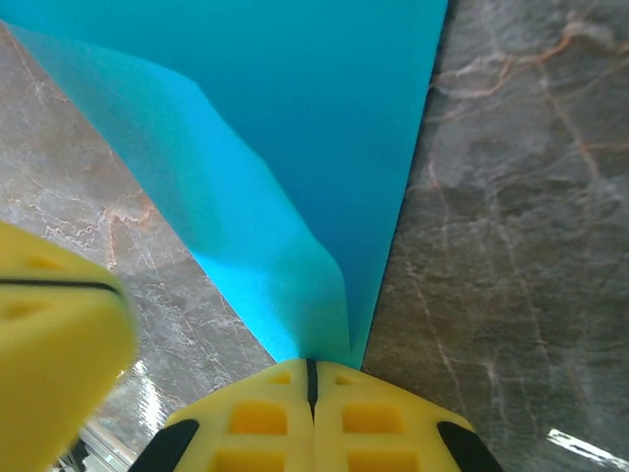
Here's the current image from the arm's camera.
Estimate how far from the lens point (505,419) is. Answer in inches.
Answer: 2.7 in
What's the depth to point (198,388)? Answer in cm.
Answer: 13.6 cm
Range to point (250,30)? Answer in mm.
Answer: 64 mm
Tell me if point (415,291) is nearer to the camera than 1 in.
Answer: no
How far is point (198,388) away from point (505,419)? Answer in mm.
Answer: 105 mm
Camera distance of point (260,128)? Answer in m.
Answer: 0.071 m
